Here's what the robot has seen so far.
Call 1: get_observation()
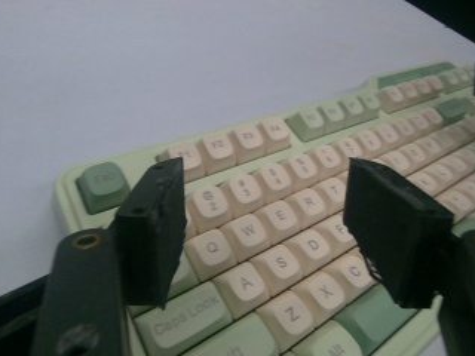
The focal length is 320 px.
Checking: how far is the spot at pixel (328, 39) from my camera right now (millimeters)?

It's about 364 mm away.

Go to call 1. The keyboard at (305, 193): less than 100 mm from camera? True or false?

False

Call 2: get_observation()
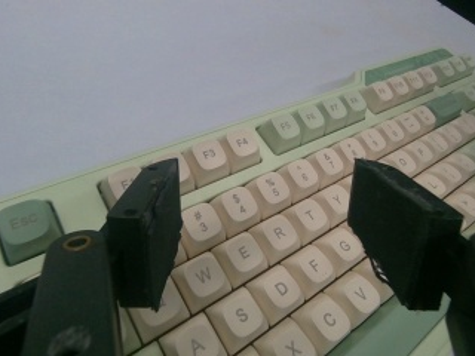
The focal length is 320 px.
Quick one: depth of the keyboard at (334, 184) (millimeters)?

The depth is 163 mm.

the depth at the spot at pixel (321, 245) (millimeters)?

Depth: 140 mm.

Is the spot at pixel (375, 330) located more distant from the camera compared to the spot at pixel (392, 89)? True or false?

False

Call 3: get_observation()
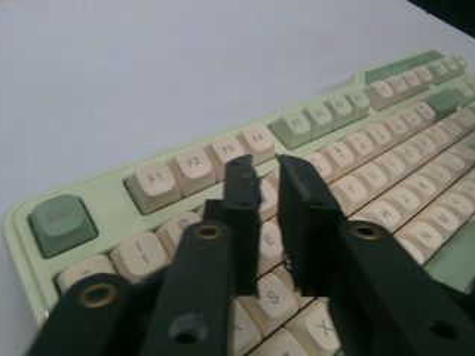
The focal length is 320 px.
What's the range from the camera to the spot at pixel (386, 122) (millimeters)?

Somewhere near 200 mm.

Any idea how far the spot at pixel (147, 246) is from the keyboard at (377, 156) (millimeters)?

~141 mm

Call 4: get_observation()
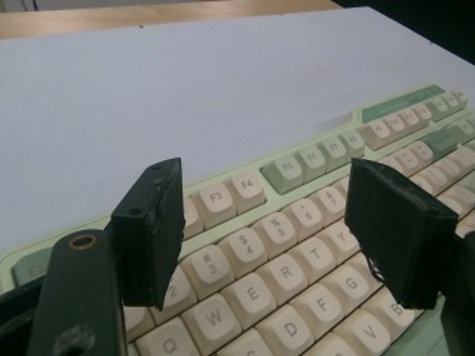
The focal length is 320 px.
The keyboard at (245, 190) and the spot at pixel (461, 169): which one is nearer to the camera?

I'd say the keyboard at (245, 190).

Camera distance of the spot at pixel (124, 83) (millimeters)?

264 mm or so.

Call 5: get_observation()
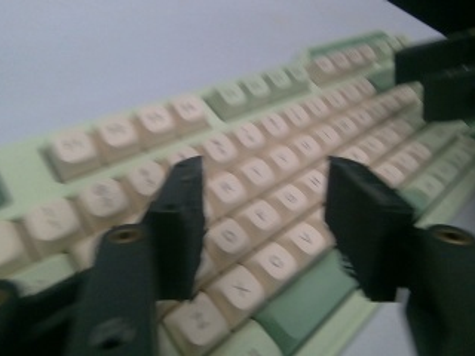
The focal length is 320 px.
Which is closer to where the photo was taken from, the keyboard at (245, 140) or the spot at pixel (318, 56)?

The keyboard at (245, 140) is the nearer one.

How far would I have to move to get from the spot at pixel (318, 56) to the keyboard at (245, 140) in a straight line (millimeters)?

Around 105 mm.

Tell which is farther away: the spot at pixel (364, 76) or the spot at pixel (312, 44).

The spot at pixel (312, 44) is more distant.

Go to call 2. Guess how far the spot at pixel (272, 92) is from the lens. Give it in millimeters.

That's 247 mm.

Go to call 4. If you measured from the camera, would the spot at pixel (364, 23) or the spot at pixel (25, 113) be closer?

I'd say the spot at pixel (25, 113).

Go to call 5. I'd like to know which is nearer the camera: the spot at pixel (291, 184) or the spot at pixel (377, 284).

Closer: the spot at pixel (377, 284)

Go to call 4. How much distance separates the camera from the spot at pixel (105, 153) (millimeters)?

The depth is 210 mm.

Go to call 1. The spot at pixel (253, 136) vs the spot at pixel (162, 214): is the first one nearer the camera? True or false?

False

